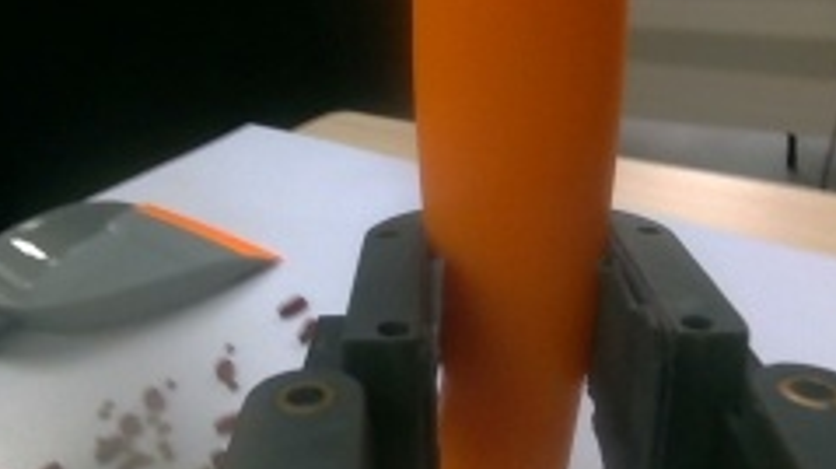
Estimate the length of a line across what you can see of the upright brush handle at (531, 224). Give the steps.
Physical size ≈ 2.2 cm
Edges: (425, 219), (607, 229)
Apparent size = √((607 - 425)² + (229 - 219)²) = 182 px
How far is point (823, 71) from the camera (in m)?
1.334
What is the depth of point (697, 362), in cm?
7.1
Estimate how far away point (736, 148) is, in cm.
181.4
